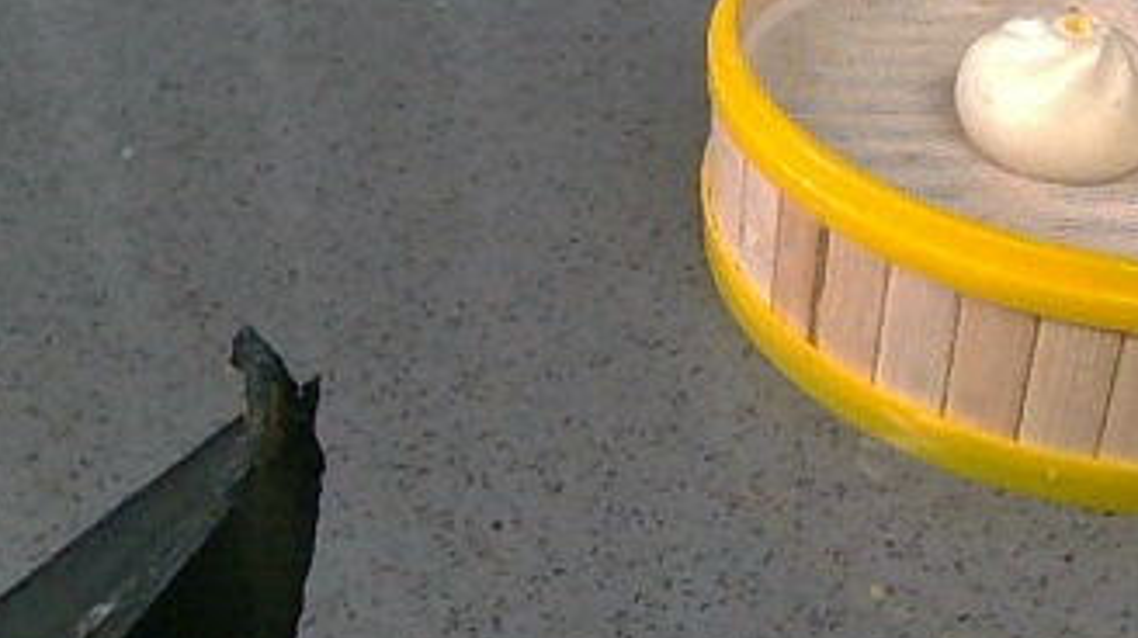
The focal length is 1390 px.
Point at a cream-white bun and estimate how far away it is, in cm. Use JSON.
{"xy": [1056, 95], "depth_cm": 36.7}
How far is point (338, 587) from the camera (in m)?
0.287
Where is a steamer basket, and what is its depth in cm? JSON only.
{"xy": [1032, 365], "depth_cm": 29.8}
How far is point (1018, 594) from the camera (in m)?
0.293
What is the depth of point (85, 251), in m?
0.377
